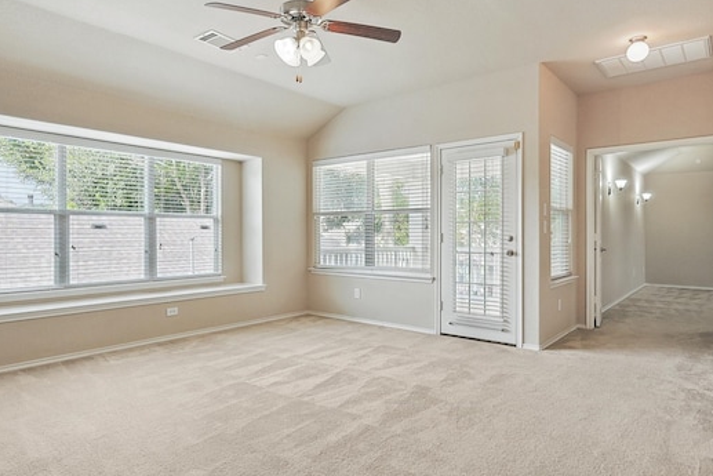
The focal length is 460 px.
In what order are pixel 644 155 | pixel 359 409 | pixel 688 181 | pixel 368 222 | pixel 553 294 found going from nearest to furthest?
pixel 359 409 → pixel 553 294 → pixel 368 222 → pixel 644 155 → pixel 688 181

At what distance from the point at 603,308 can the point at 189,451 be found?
21.1 ft

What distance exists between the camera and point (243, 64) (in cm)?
445

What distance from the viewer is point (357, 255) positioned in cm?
614

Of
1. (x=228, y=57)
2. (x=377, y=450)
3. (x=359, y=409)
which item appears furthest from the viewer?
(x=228, y=57)

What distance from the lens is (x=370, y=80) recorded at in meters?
5.05

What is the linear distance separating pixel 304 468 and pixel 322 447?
0.23 meters

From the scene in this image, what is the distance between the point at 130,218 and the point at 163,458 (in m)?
3.34

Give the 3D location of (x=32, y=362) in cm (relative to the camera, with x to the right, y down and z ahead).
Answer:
(-282, 108, 386)

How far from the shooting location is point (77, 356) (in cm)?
414

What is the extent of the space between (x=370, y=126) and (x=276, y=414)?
393cm

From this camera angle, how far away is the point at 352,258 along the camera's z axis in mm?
6192

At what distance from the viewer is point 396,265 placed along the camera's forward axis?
581cm

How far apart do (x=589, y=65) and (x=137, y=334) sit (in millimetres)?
5308

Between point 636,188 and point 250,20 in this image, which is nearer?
point 250,20

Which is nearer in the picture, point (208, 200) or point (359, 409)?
point (359, 409)

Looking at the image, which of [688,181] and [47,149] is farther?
[688,181]

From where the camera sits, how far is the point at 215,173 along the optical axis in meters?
5.90

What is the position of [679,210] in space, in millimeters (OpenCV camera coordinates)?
(6655, -579, 10056)

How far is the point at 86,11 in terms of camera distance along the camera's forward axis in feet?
10.8

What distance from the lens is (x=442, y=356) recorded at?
4.41 meters

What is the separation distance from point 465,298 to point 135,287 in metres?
3.65

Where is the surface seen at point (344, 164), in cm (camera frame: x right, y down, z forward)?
(-18, -99, 622)
